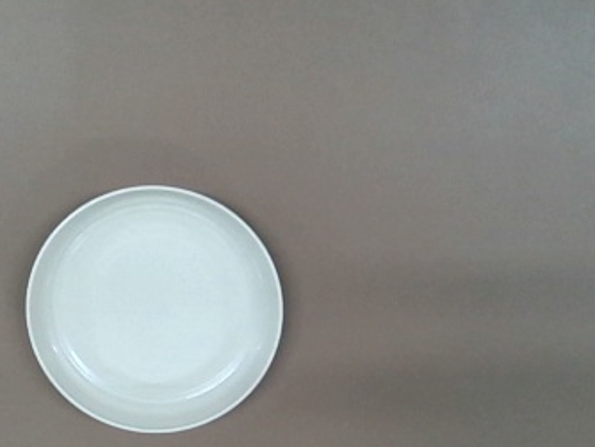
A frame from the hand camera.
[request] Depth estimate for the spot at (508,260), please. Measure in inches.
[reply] around 22.8 inches
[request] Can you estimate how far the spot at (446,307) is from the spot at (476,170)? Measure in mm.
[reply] around 111 millimeters
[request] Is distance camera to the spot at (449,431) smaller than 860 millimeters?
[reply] yes
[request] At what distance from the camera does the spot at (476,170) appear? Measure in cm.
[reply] around 56.5 centimeters
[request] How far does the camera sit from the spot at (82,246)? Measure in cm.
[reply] around 52.1 centimeters
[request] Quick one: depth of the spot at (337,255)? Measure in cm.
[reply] around 55.8 centimeters
